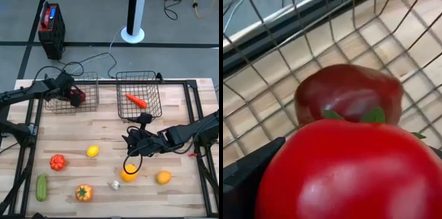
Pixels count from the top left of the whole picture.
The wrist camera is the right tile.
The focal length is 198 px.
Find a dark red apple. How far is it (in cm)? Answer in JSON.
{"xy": [348, 90], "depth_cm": 13.3}
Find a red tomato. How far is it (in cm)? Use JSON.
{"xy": [354, 173], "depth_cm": 5.6}
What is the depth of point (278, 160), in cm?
6.9
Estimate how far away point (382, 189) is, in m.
0.05
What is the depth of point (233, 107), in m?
0.21
